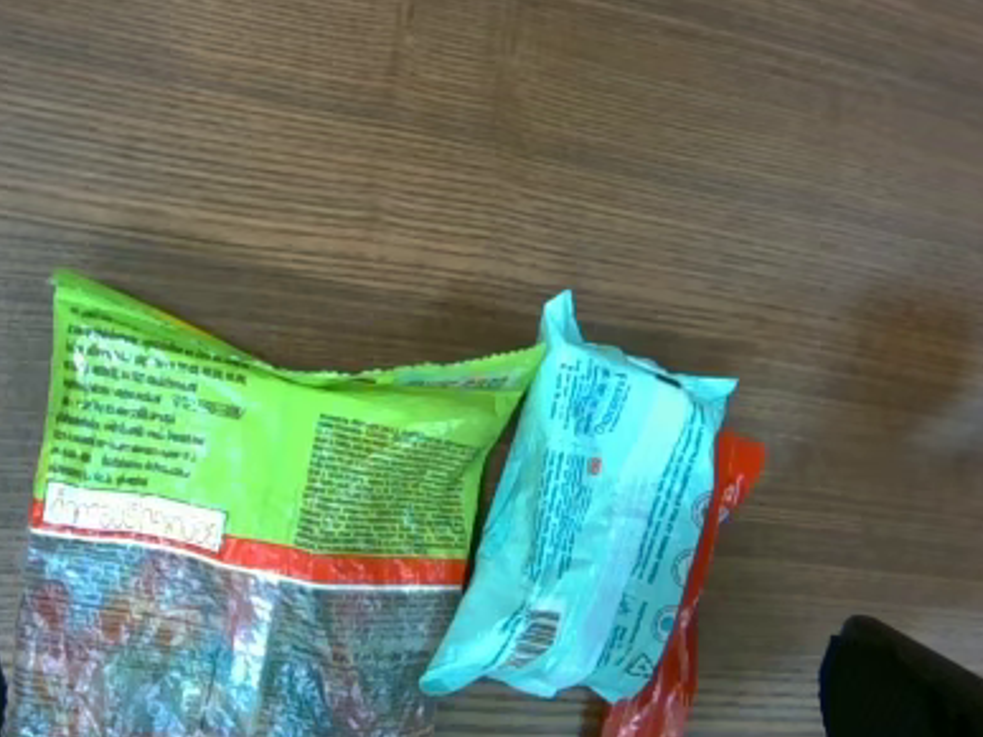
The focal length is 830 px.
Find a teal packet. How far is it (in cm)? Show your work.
Position in the image: (562, 621)
Opposite edges: (533, 692), (644, 360)
Apparent size = sqrt((644 - 533)**2 + (692 - 360)**2) = 350 px
Physical size ~ 11.0 cm
Distance = focal length * physical size / apparent size = 830 * 11.0 / 350 = 26.1 cm
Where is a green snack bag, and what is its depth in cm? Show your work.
Position in the image: (252, 509)
Opposite edges: (29, 550), (447, 617)
Apparent size = sqrt((447 - 29)**2 + (617 - 550)**2) = 423 px
Physical size ~ 12.1 cm
Distance = focal length * physical size / apparent size = 830 * 12.1 / 423 = 23.7 cm
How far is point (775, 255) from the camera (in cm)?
30.6
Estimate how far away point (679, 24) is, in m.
0.29
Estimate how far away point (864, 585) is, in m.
0.32
